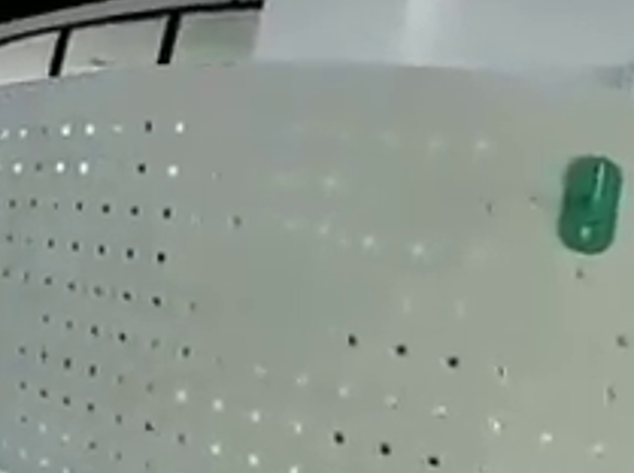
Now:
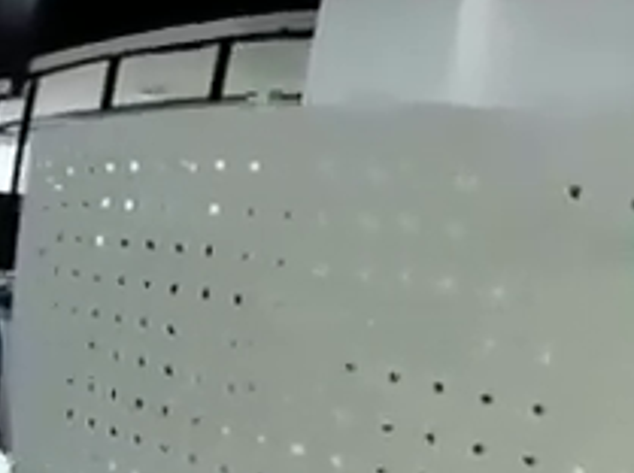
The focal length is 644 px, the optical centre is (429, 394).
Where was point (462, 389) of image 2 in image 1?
[380, 344]
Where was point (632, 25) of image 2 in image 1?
[584, 1]
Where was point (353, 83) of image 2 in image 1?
[302, 49]
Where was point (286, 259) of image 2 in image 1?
[211, 216]
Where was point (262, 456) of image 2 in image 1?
[187, 412]
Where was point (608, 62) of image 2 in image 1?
[558, 36]
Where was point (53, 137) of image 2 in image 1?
out of view
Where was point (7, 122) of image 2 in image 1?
out of view
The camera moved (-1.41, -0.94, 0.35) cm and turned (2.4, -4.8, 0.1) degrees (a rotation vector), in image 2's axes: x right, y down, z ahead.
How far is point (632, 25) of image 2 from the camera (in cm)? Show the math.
Match in image 1: (584, 1)
Lens distortion: too large to triangulate
Depth by eye ≈ 243.7 cm
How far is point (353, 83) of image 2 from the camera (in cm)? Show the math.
Match in image 1: (302, 49)
Lens distortion: too large to triangulate
Depth by eye ≈ 265.7 cm
